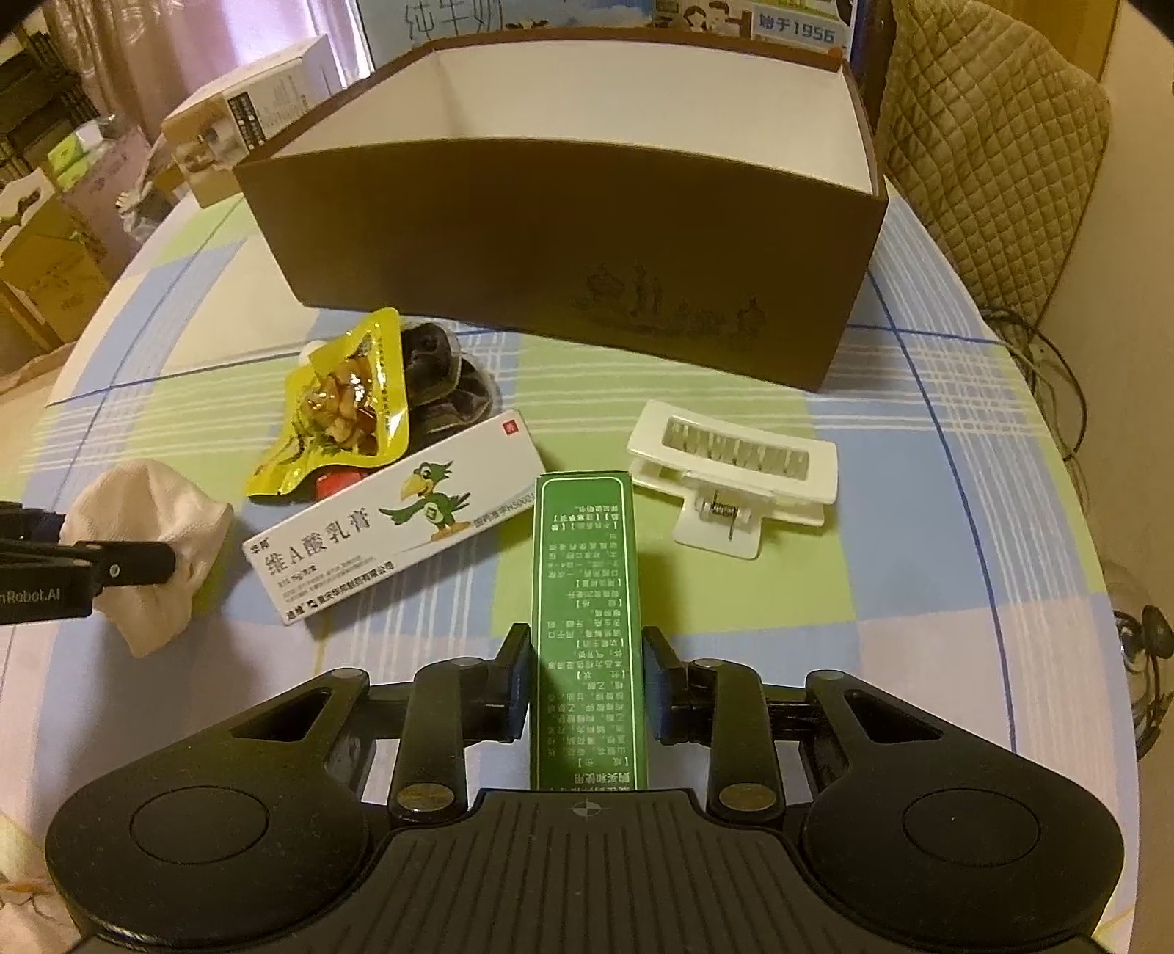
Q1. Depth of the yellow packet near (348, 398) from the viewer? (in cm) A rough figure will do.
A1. 23 centimeters

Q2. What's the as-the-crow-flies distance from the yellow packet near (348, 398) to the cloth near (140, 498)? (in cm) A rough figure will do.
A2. 11 centimeters

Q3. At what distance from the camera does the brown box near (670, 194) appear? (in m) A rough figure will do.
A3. 0.19 meters

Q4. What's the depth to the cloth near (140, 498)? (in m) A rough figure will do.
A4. 0.19 meters

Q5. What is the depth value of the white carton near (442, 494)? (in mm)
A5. 207 millimeters

